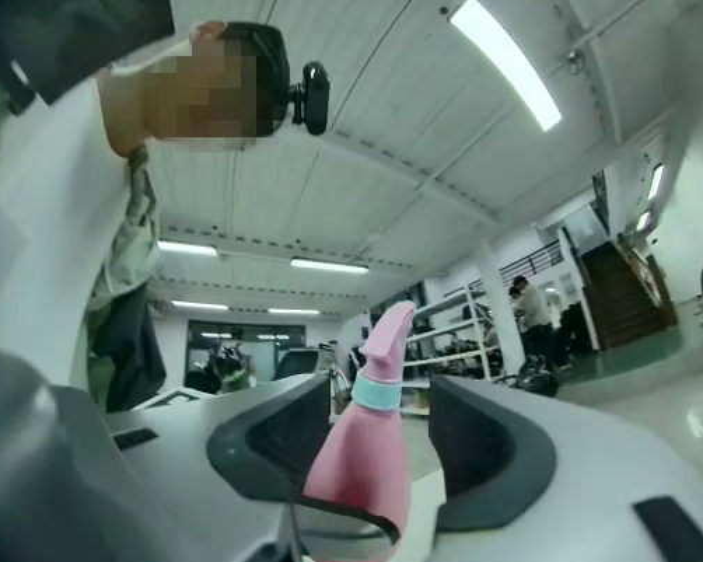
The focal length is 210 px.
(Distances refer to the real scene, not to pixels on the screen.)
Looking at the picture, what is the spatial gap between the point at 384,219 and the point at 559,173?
2.40m

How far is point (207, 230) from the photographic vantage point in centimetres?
259.0

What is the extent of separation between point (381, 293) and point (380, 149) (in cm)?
358.1

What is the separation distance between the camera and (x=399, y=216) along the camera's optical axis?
8.572 feet

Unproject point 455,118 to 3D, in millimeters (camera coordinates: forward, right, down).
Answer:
(1376, 844, -1363)

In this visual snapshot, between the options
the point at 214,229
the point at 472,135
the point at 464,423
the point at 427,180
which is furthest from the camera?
the point at 214,229

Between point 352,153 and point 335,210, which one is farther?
point 335,210

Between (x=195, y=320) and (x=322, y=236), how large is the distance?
400.2 centimetres

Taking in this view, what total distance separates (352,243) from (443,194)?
1.52 metres

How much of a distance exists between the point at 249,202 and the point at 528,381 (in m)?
3.56

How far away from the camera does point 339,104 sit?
1314 millimetres

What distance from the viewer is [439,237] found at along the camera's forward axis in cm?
313.2

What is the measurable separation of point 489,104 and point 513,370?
2956 millimetres

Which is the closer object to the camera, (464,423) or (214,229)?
(464,423)

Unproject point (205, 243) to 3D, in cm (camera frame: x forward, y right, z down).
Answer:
(258.4, -198.1, -49.4)

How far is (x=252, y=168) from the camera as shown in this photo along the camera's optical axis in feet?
5.97

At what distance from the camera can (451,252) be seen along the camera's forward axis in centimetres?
334.3

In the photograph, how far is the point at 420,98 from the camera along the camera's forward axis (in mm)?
1251

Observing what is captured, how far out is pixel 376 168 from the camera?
5.802ft

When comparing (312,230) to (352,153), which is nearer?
(352,153)

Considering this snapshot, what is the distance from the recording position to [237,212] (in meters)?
2.34

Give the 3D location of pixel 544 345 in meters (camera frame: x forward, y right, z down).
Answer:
(1.788, 2.136, 0.750)

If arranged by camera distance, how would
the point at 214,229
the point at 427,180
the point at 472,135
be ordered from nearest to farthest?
the point at 472,135, the point at 427,180, the point at 214,229
